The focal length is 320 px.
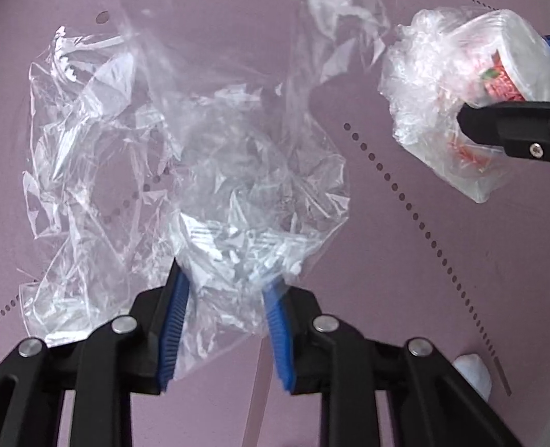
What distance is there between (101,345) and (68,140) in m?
0.231

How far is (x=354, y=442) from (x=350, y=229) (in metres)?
0.221

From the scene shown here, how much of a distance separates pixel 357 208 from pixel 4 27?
46.0 cm

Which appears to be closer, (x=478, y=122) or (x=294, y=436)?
(x=478, y=122)

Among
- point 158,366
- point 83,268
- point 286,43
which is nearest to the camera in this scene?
point 158,366

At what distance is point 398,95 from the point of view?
0.435ft

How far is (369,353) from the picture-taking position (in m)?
0.074

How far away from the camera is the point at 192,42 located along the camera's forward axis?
24.9 cm

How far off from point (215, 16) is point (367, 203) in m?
0.224

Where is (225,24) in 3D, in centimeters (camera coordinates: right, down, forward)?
(-4.2, -18.6, 25.2)

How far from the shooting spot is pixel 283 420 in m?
0.257

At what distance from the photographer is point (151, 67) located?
23.4cm

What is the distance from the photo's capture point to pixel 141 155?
0.741ft

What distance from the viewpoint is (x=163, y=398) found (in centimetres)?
24.6

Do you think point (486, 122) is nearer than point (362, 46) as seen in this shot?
Yes

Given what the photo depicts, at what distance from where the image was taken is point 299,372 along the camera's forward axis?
0.074m

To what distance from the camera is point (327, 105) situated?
0.856 feet

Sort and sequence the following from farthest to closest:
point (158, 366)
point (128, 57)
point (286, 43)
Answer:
point (286, 43)
point (128, 57)
point (158, 366)

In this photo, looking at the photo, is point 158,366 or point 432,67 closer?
point 158,366

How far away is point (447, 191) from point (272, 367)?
0.740ft

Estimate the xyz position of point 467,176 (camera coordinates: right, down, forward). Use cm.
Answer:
(9.3, -1.9, 12.9)

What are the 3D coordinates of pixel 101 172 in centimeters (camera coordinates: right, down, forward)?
(-13.8, -3.9, 22.3)

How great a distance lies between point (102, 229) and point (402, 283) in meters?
0.257
